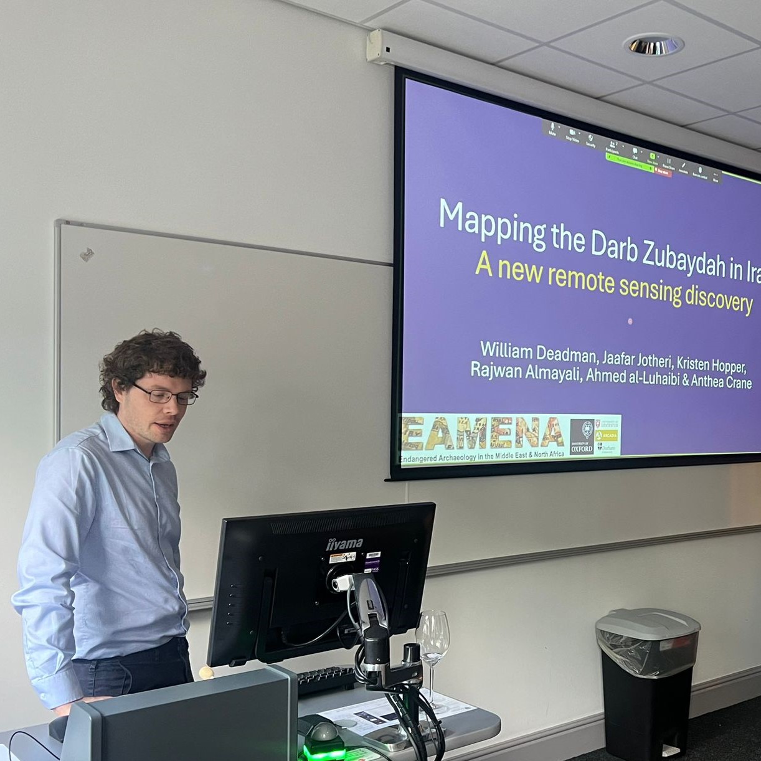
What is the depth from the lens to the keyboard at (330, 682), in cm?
231.6
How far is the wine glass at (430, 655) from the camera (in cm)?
218.8
